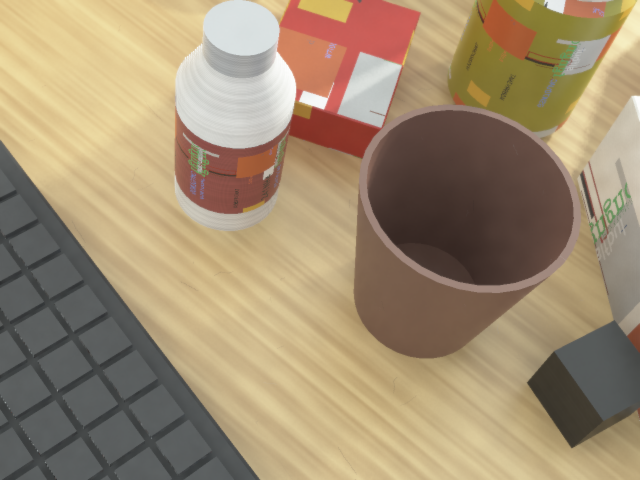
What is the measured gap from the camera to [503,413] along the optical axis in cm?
40.1

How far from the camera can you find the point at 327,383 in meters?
0.397

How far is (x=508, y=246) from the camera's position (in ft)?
1.320

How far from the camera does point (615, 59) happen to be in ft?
1.747

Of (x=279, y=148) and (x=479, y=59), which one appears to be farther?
(x=479, y=59)

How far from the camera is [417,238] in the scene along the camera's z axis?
1.428 feet

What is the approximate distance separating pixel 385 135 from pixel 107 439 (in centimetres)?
16.4

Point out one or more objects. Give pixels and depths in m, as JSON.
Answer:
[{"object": "block", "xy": [590, 383], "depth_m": 0.376}, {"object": "cup", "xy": [456, 226], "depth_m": 0.424}]

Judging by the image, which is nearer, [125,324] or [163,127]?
[125,324]

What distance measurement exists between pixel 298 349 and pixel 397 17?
0.196 metres

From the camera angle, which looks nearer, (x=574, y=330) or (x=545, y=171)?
(x=545, y=171)

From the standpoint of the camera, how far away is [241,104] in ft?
1.186

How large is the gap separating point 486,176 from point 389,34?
0.120 m

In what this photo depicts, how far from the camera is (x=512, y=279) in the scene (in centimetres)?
39.3

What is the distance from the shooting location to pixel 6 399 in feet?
1.166

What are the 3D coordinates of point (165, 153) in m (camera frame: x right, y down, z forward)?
(-0.078, -0.044, 0.450)

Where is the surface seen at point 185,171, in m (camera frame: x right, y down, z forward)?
(-0.061, -0.031, 0.405)

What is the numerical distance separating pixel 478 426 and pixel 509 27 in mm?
187
